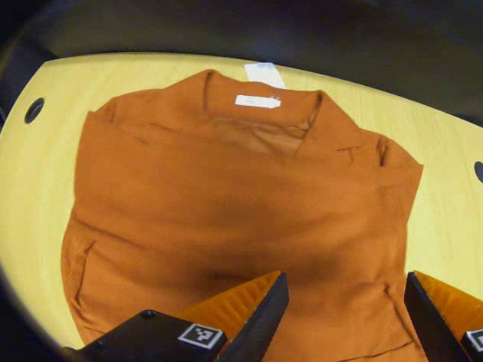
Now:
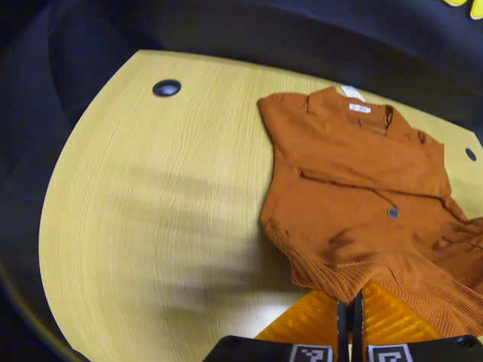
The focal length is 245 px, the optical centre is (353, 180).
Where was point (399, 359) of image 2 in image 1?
on the gripper
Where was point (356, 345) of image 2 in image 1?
on the gripper
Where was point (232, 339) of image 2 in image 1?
on the gripper
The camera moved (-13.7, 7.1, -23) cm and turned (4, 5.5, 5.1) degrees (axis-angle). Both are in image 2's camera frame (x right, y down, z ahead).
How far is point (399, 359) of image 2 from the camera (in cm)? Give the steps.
In image 1: it moves with the camera, so can't triangulate
Depth ≈ 5.7 cm
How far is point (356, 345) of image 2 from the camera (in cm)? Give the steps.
In image 1: it moves with the camera, so can't triangulate
Depth ≈ 7.3 cm
